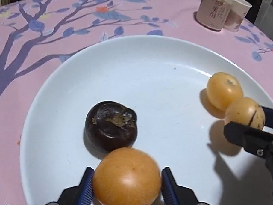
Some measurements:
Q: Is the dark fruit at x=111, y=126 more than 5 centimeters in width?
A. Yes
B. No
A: B
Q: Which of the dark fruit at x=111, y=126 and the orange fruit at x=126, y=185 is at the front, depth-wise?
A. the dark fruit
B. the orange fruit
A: B
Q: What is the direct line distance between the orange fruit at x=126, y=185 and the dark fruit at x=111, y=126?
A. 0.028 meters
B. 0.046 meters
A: B
